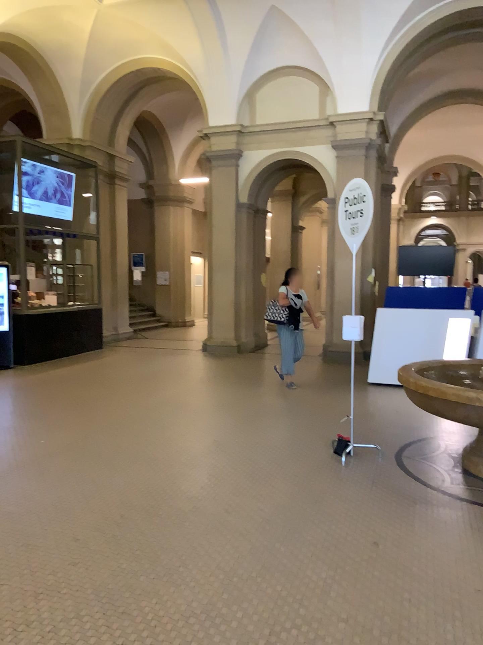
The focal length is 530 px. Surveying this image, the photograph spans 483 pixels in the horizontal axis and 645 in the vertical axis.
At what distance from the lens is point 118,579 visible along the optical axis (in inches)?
110

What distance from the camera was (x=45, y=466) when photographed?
14.3ft

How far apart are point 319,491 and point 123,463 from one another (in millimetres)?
1642

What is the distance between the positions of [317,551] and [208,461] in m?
1.62

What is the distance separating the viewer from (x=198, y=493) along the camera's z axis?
3.87m

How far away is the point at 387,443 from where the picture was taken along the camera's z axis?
4859mm

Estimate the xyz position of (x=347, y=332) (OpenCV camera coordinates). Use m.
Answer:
(0.92, 0.15, 4.63)

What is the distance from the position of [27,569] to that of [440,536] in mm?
2404

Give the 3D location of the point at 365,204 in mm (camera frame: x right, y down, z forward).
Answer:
(1069, -956, 4598)

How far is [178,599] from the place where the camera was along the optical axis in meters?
2.63

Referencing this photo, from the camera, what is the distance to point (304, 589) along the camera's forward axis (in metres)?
2.73

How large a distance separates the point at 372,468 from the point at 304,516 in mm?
1043

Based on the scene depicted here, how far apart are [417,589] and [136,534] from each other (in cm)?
163

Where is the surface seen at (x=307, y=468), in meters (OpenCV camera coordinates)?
(0.54, 1.25, 4.36)

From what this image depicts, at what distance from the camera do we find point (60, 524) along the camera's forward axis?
3.39 meters

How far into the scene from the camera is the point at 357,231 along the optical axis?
4.65 metres

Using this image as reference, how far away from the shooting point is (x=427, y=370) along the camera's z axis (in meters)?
4.37
